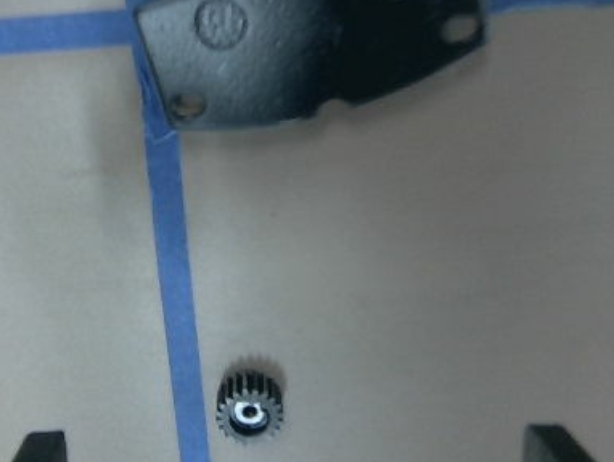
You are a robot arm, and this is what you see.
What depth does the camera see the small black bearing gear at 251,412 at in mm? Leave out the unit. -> 256
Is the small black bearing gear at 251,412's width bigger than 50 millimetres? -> no
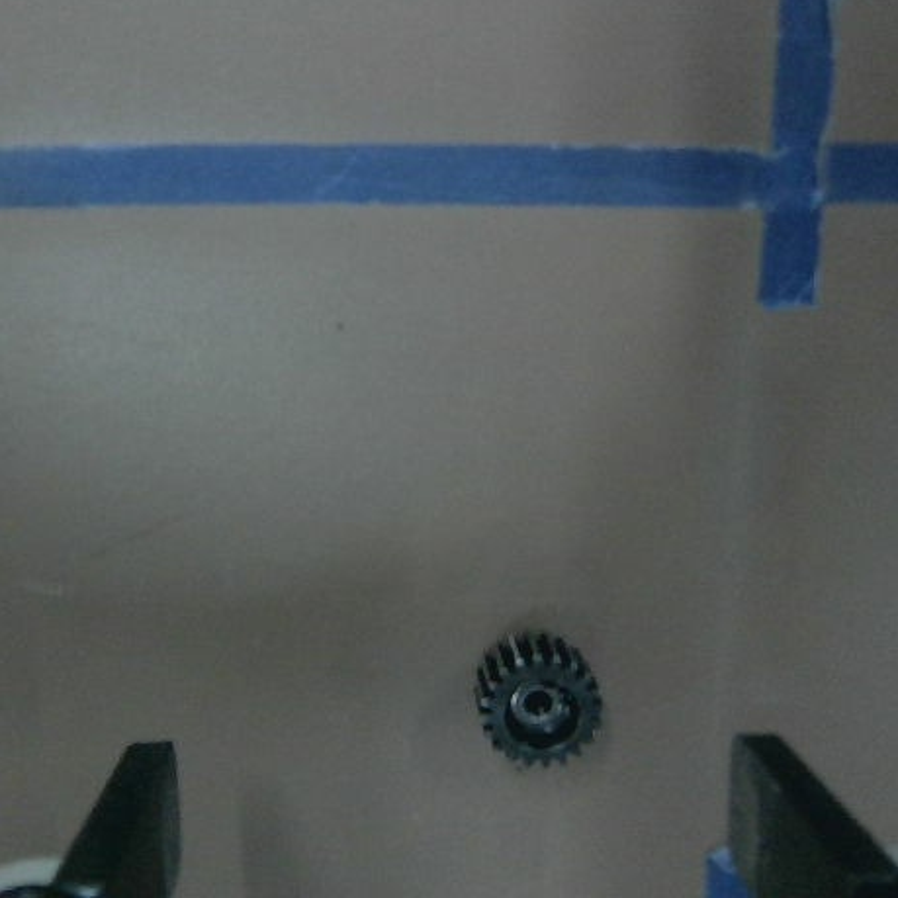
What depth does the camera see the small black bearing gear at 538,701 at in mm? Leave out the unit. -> 164
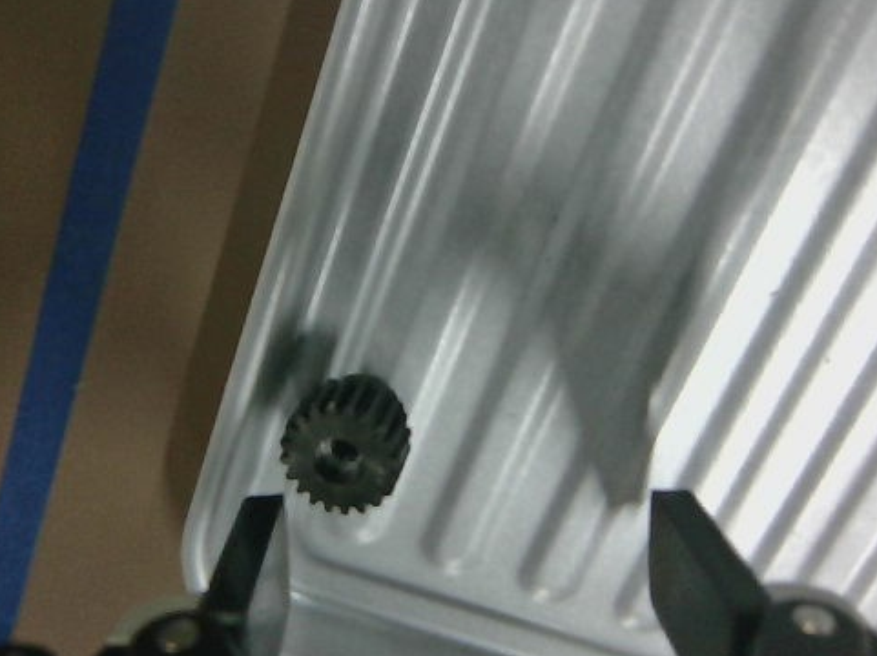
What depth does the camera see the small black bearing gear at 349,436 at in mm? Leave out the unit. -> 142
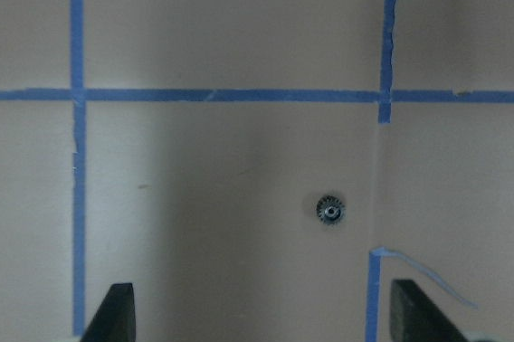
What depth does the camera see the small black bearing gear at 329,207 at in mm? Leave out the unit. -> 356
